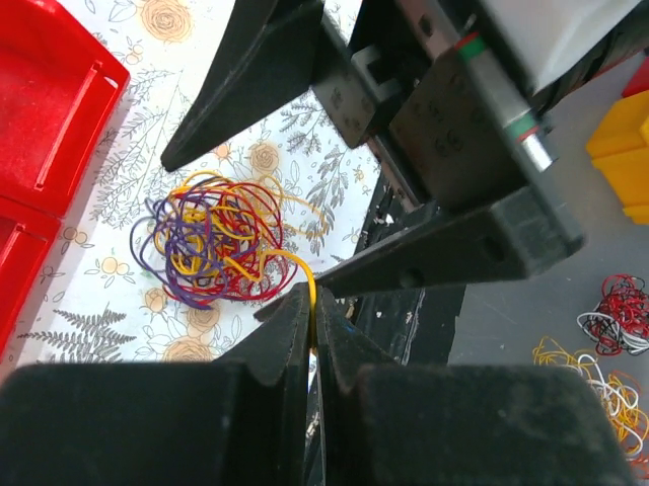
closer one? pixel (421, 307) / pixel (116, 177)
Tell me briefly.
Closer: pixel (116, 177)
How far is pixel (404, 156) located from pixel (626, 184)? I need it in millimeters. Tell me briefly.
Straight line: 523 mm.
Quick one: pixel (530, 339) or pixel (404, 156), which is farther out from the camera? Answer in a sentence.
That's pixel (530, 339).
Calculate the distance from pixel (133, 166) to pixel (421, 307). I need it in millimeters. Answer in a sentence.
My estimate is 303 mm.
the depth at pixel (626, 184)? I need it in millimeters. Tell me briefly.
531 mm or so.
